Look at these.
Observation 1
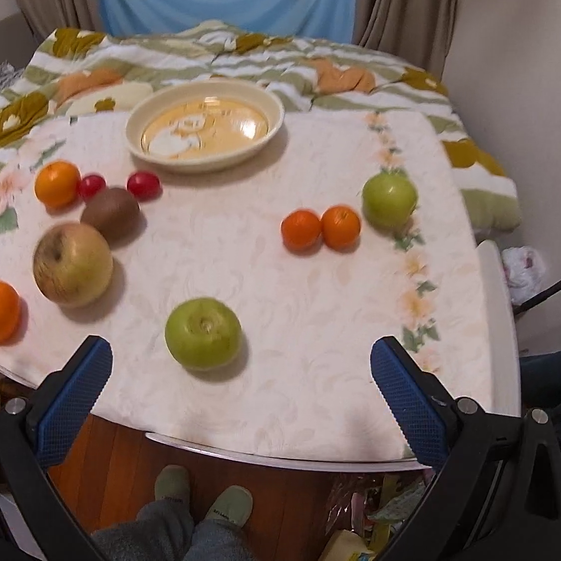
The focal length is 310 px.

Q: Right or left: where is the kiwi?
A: left
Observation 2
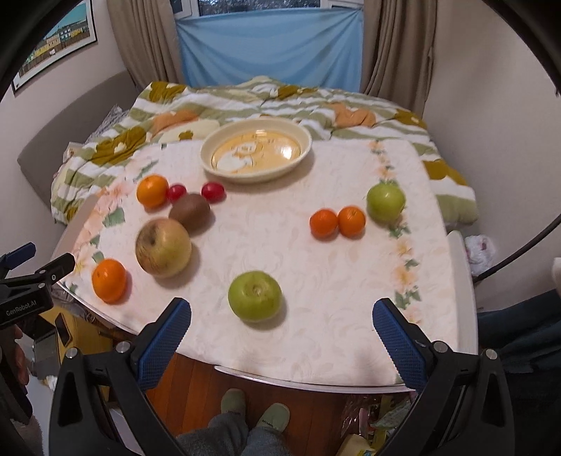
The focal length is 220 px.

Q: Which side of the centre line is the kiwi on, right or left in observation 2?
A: left
